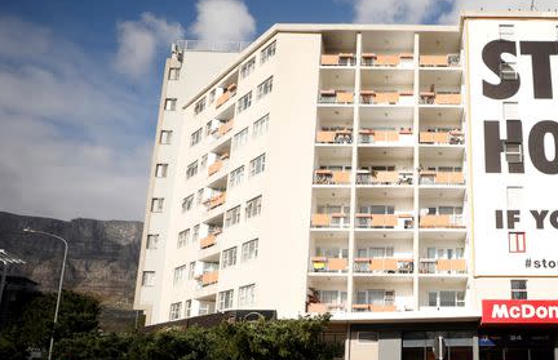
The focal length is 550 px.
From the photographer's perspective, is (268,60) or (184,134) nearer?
(268,60)

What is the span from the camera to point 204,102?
57.2m

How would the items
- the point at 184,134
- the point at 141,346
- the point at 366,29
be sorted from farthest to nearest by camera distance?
the point at 184,134
the point at 366,29
the point at 141,346

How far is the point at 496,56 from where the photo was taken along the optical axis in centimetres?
4017

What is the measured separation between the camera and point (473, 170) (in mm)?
37028

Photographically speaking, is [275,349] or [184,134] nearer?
[275,349]

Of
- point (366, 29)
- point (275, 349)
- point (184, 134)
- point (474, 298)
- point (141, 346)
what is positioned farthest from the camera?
point (184, 134)

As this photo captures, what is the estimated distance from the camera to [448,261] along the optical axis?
3635cm

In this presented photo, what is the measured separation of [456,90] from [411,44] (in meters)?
5.52

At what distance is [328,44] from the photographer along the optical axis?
4773 centimetres

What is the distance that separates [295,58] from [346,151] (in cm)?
907

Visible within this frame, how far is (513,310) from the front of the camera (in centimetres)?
3078

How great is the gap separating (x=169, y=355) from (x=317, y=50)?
2843 cm

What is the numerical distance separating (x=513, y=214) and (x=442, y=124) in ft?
34.2

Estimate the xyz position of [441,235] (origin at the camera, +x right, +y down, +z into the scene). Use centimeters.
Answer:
(1162, 394, 3787)

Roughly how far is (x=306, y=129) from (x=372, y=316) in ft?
51.8

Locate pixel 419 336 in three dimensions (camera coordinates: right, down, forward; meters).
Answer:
(9.23, 10.35, 34.59)

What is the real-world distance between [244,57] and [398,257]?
23543 millimetres

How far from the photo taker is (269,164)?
4269cm

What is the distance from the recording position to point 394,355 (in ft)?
114

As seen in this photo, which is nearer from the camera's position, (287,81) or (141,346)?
(141,346)

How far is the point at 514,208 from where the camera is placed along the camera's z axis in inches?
1402

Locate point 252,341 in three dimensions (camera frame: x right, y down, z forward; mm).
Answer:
(-1010, 6254, 21158)
